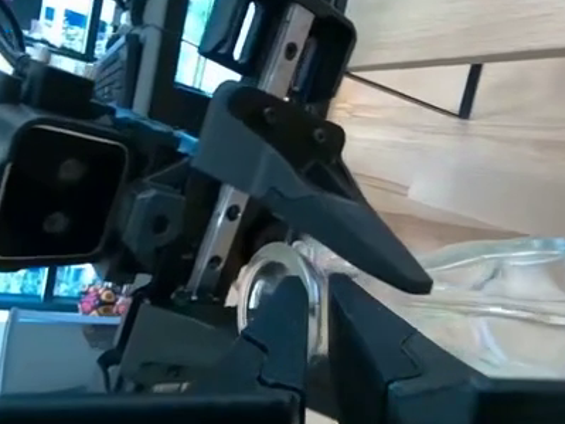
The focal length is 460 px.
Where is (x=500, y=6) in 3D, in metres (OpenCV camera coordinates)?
(0.103, -0.097, 0.218)

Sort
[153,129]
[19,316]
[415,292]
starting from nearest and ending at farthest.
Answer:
[415,292]
[153,129]
[19,316]

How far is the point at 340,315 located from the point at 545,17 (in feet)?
0.605

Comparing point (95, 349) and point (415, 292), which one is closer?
point (415, 292)

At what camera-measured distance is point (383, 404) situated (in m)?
0.062

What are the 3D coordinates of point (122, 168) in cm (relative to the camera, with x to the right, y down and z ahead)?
(-5.6, -1.5, 15.8)

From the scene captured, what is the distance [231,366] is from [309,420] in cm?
51.5

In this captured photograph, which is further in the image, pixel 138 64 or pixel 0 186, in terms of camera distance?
pixel 138 64

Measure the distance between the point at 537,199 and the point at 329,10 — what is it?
0.833 ft

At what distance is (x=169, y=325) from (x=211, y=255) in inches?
1.22

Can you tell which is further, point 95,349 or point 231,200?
point 95,349

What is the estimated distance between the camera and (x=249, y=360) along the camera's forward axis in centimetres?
6.6

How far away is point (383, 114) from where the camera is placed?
1.635 ft

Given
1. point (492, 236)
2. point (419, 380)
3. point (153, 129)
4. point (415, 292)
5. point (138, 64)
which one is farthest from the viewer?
point (138, 64)

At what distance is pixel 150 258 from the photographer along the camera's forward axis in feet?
0.534

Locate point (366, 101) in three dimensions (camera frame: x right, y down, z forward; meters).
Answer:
(0.095, -0.126, 0.527)

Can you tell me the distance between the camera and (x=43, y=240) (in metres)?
0.145

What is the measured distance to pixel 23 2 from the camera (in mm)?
1044

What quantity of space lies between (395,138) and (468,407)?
456 mm

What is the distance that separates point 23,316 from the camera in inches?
63.19

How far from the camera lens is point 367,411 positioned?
0.227 feet

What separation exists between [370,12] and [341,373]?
0.275m

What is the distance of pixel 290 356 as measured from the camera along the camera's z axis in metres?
0.067
